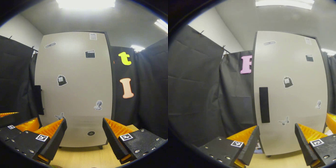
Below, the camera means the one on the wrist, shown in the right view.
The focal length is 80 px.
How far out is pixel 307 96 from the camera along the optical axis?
28.3 centimetres

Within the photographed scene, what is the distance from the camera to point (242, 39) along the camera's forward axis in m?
2.653

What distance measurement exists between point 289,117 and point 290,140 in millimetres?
165

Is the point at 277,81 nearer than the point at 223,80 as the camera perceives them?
Yes

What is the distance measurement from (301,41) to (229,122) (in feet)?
4.246

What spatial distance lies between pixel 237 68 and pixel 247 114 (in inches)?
30.66

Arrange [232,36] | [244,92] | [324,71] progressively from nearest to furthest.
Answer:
[324,71] < [244,92] < [232,36]

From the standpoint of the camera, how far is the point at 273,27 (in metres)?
1.740

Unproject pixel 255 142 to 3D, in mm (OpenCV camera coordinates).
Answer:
(-4, 109, 97)

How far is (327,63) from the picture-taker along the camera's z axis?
832 millimetres

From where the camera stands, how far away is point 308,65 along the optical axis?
0.297 meters

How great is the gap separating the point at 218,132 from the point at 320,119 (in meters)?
1.181

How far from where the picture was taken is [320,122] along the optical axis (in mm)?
247

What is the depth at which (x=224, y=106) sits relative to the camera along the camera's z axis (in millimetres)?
1052

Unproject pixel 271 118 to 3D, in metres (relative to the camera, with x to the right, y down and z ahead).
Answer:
(0.075, 0.170, 0.301)

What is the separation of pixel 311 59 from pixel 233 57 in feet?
4.093

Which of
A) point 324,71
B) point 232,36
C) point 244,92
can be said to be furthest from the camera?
point 232,36

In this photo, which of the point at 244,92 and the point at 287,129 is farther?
the point at 244,92

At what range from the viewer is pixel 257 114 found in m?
0.319

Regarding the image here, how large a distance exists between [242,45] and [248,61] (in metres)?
2.460

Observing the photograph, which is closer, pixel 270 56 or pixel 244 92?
pixel 270 56

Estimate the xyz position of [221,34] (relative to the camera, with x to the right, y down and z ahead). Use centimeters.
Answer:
(-101.7, -154.7, 168.6)

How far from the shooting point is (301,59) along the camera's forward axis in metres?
0.304
